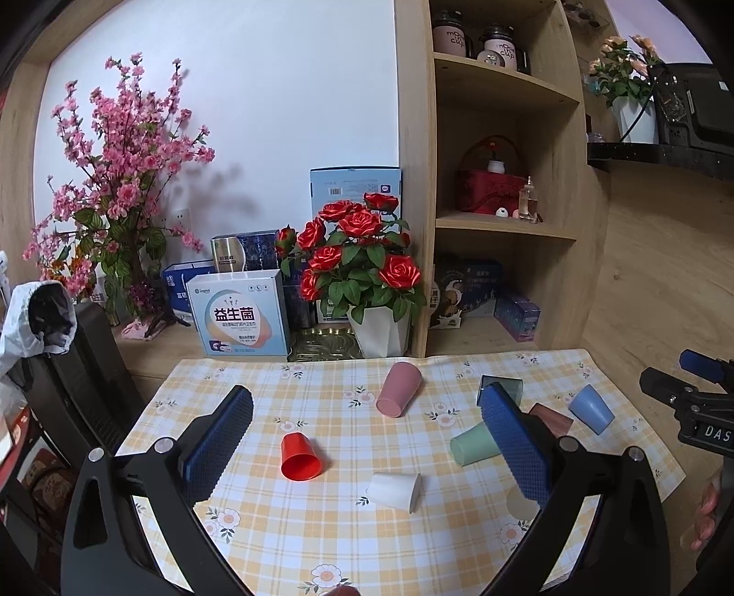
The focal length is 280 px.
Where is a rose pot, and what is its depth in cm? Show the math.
Position in the image: (380, 338)
Edges: (355, 333), (408, 330)
Size in the image = √((408 − 355)² + (333 − 330)²) = 53 px
Real size ≈ 13.1 cm
Distance = focal length × real size ÷ size in the image = 280 × 13.1 ÷ 53 = 69.2 cm
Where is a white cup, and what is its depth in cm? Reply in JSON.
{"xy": [396, 491], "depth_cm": 32.2}
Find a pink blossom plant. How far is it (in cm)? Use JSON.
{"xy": [128, 232], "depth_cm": 71.4}
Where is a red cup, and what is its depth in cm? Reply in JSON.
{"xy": [302, 464], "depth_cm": 40.9}
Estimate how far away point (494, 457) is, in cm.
41.1
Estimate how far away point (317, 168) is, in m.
0.823
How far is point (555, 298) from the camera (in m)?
0.679
